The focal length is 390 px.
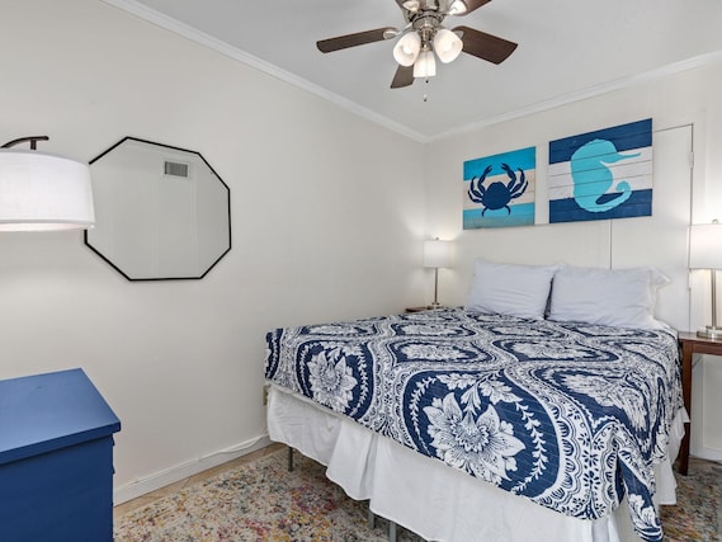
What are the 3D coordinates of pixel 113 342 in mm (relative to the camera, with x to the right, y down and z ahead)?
(-1276, 366, 1951)

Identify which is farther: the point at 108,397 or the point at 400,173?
the point at 400,173

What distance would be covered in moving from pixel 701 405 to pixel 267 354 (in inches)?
111

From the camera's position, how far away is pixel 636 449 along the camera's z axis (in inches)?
42.9

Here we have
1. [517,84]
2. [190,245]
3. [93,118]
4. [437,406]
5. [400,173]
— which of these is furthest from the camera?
[400,173]

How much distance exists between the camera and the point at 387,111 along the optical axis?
11.2 feet

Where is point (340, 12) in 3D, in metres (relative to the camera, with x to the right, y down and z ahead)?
(-0.11, -1.40, 2.08)

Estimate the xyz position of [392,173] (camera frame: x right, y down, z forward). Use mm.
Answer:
(301, -942, 3728)

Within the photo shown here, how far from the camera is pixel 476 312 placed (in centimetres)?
313

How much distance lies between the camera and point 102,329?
1913 millimetres

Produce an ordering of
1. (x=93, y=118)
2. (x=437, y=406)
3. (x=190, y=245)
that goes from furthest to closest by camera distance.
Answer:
(x=190, y=245) → (x=93, y=118) → (x=437, y=406)

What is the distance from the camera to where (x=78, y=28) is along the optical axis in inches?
72.6

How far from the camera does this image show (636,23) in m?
2.20

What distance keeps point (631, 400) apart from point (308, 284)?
2117mm

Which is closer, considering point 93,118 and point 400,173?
point 93,118

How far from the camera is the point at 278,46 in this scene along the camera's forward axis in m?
2.41

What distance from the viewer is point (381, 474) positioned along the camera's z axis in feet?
5.38

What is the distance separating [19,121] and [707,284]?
399 centimetres

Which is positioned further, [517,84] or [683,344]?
[517,84]

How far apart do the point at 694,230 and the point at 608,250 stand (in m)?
0.57

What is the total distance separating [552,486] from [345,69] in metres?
2.65

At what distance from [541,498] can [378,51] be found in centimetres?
250

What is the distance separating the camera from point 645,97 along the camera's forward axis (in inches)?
111
